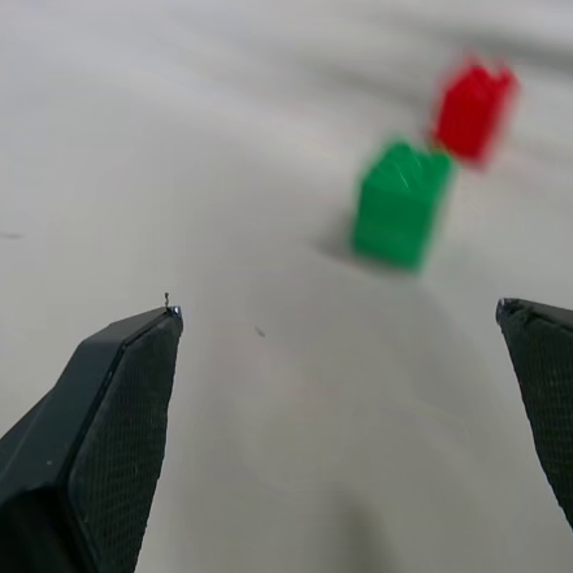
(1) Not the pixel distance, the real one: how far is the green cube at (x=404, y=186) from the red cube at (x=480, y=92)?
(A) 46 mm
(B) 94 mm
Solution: B
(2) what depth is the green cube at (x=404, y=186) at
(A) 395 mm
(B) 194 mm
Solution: B
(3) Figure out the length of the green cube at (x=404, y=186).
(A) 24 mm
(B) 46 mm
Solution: B
